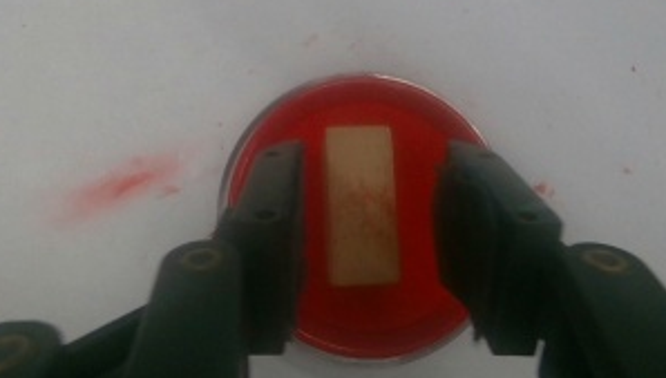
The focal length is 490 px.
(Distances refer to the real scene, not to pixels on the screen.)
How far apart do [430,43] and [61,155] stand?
118 millimetres

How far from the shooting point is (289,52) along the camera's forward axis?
0.151 meters

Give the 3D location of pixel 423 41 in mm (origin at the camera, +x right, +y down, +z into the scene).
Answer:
(29, -48, 156)

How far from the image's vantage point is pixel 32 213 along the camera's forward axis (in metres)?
0.137

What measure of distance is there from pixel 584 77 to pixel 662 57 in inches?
1.21

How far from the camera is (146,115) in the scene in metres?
0.144

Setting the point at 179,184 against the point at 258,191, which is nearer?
the point at 258,191

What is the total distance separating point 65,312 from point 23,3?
9.3cm

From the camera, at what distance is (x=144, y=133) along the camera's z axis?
14.3 cm

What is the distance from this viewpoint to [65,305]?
0.443 feet

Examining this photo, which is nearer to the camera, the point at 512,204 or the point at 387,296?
the point at 512,204

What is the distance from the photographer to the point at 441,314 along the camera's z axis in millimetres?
128

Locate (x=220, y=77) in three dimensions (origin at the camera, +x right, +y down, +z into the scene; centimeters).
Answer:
(-3.5, -3.4, 14.8)

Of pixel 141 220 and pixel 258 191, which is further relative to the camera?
pixel 141 220

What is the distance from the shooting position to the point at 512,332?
79mm

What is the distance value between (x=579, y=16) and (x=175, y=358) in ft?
0.549

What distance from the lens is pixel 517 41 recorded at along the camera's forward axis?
6.26 inches

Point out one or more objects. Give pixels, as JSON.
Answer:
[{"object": "round red dish", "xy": [354, 224]}]
